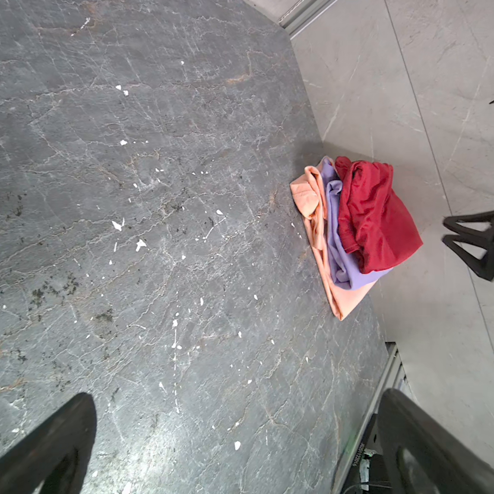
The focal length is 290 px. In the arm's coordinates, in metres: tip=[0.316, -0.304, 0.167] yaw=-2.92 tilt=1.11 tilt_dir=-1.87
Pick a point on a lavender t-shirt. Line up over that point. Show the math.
Lavender t-shirt: at (346, 276)
Going straight down, the gripper lands at: (72, 401)
Gap right in the picture ≈ 0.364 m
Gap up in the picture ≈ 0.158 m
Picture right, in the arm's axes = (cos(yaw), sin(yaw)) = (cos(-2.92), sin(-2.92)) = (-0.976, -0.220)
Picture up, in the arm's axes = (-sin(yaw), cos(yaw)) = (0.220, -0.976)
Move = gap right * picture right + gap up * picture up = 0.364 * (-0.976, -0.220) + 0.158 * (0.220, -0.976) = (-0.321, -0.234) m
Goal = tip + move = (0.316, -0.304) + (-0.321, -0.234) = (-0.005, -0.538) m
Length of the move = sqrt((-0.321)^2 + (-0.234)^2) = 0.397 m
Lined up before moving (within 0.02 m)? 0.397 >= 0.02, so no
